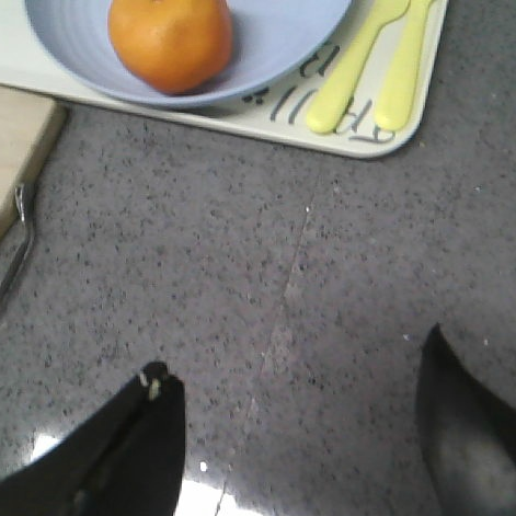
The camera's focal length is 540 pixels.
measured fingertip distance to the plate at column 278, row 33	31 cm
